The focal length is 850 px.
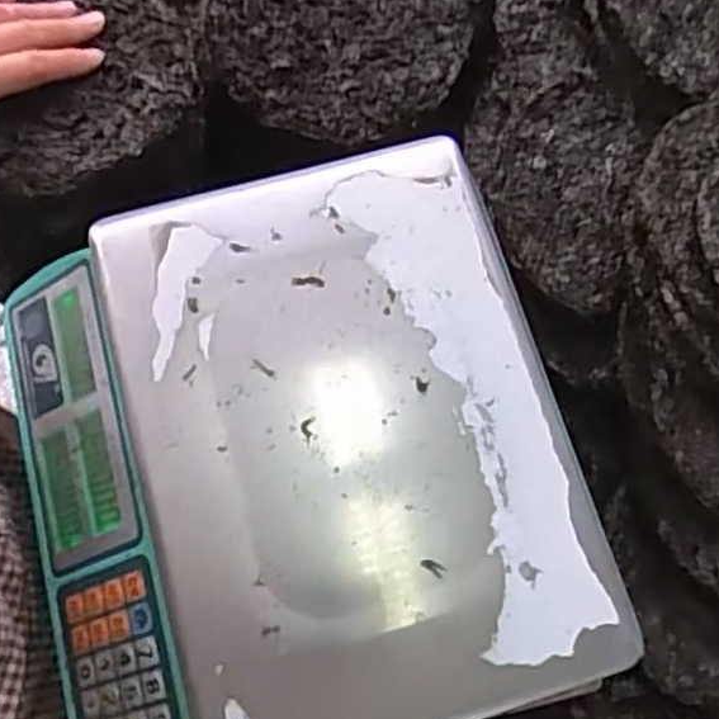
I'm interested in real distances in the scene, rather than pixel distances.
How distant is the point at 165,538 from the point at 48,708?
0.803 feet

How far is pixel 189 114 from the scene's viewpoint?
574 millimetres

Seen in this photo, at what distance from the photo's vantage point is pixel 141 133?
553 millimetres

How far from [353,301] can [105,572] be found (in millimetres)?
211

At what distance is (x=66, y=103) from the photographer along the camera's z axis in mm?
561

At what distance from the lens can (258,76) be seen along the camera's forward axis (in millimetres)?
613

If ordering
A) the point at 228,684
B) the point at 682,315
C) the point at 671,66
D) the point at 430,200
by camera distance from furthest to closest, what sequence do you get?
the point at 671,66 > the point at 682,315 > the point at 430,200 > the point at 228,684

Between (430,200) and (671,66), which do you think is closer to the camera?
(430,200)

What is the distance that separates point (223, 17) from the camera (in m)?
0.611

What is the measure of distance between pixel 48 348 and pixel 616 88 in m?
0.459

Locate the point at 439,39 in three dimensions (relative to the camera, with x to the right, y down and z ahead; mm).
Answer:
(60, -241, 635)

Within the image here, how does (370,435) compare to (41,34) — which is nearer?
(370,435)

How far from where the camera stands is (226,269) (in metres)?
0.503

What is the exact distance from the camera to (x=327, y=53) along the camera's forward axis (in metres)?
0.629

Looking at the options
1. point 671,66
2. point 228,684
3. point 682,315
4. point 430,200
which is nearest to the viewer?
point 228,684

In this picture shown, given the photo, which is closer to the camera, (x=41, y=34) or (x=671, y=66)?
(x=41, y=34)

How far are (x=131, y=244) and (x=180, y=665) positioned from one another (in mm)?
240

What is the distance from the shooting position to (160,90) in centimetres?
57.0

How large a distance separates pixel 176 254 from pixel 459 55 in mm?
278

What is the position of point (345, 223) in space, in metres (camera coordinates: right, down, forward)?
(-0.008, -0.082, 0.512)

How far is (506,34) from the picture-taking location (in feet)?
2.200

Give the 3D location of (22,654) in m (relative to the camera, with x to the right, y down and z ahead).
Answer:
(-0.207, 0.181, 0.539)

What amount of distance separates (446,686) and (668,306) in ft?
0.969
